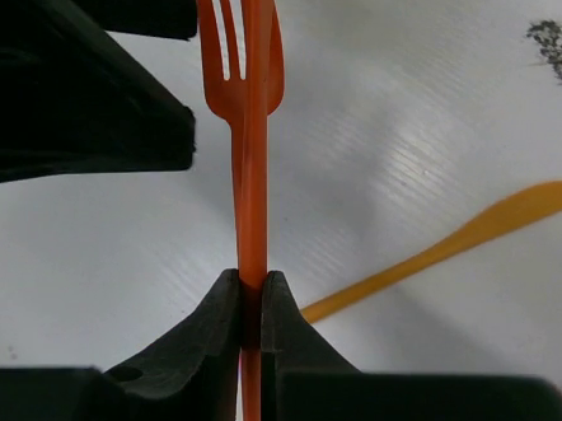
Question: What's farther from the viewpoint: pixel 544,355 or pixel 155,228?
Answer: pixel 155,228

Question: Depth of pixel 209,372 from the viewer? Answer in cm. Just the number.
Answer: 7.6

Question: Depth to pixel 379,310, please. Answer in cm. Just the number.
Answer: 23.2

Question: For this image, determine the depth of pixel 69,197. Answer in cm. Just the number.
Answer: 29.2

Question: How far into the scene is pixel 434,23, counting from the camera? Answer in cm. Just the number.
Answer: 22.4

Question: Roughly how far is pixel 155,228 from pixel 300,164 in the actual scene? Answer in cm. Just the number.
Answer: 8.9

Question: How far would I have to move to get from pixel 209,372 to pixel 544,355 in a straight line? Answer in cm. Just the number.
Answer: 18.3

